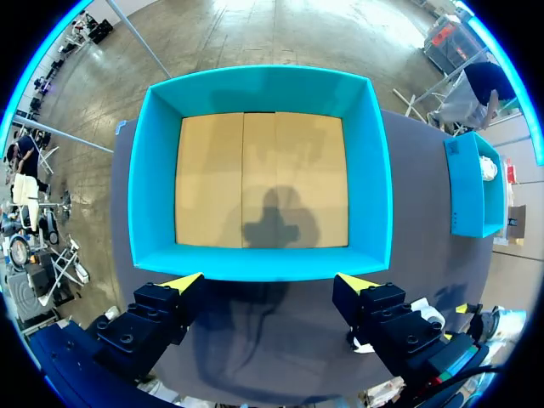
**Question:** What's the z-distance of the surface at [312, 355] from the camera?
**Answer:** Approximately 34.4 cm

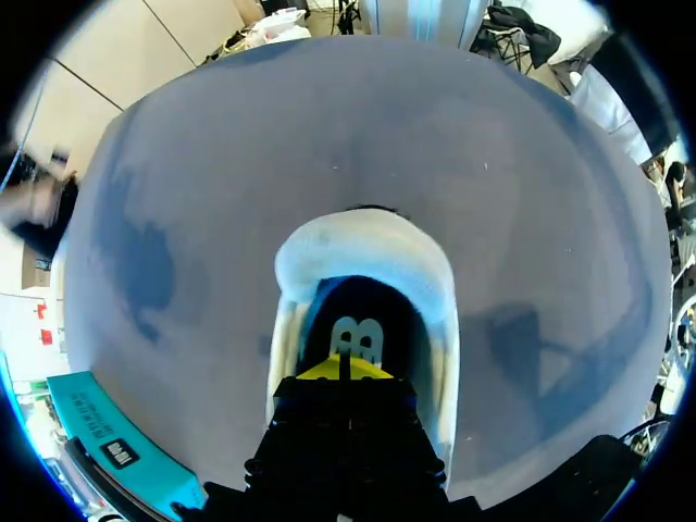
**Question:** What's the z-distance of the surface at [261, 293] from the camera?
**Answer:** Approximately 17.2 cm

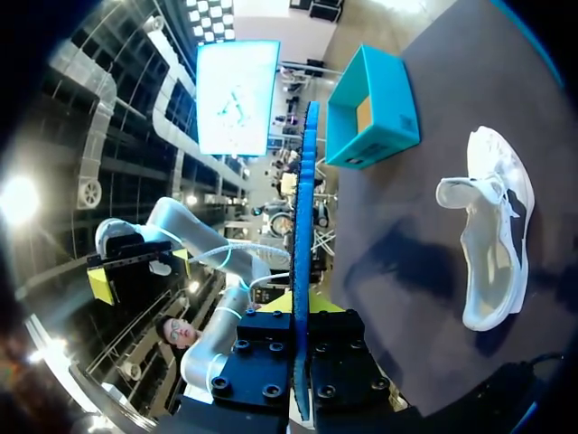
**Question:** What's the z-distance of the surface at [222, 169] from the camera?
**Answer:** Approximately 630.6 cm

